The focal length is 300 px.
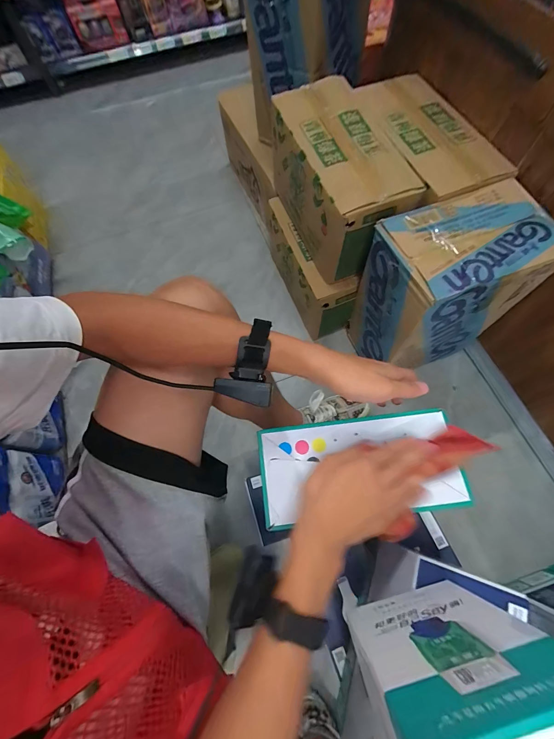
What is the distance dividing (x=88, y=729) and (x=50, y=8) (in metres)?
2.396

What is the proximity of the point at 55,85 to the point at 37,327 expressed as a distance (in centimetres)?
202.0

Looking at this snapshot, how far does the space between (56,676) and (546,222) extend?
861mm

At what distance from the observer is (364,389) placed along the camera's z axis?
34.8 centimetres

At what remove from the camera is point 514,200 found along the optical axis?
562mm

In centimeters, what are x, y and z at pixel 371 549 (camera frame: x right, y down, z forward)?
(16.7, 31.9, 53.4)

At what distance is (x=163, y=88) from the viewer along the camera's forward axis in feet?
4.095

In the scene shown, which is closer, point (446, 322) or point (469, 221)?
point (469, 221)

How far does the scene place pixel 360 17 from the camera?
0.695 metres

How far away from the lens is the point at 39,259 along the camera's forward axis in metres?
1.031

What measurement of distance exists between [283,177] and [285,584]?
0.817m

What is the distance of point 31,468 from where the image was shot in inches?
28.20

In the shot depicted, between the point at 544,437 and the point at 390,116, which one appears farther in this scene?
the point at 544,437

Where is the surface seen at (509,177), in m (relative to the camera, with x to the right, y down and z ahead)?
(0.438, -0.361, 0.568)

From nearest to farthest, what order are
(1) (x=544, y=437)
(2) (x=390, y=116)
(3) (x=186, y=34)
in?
(2) (x=390, y=116), (1) (x=544, y=437), (3) (x=186, y=34)

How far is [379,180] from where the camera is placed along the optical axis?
56.9 cm

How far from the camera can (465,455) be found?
1.291ft

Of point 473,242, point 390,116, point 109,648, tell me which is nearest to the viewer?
point 109,648

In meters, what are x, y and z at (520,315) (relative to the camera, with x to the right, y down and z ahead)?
(0.547, -0.122, 0.678)

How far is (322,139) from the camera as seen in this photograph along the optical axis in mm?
596

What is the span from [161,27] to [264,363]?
1.379m

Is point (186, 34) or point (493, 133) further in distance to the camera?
point (186, 34)

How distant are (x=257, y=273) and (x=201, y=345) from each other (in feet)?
2.610
